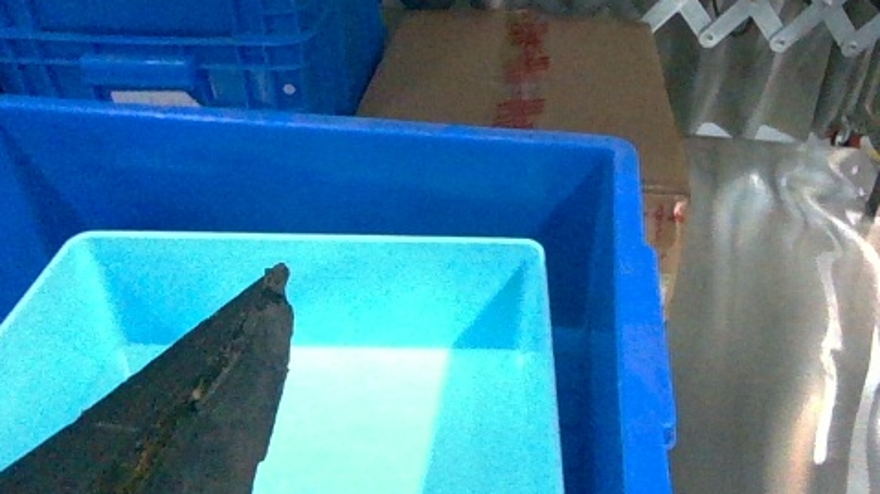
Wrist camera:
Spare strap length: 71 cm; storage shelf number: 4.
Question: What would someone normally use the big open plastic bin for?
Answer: It is normally used for storing or carrying things.

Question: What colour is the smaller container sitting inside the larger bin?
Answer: It is light turquoise.

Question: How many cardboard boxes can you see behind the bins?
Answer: Just one

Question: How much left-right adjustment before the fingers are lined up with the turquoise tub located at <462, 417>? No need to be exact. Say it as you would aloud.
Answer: left fifty-four millimetres

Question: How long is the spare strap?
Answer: 71 cm

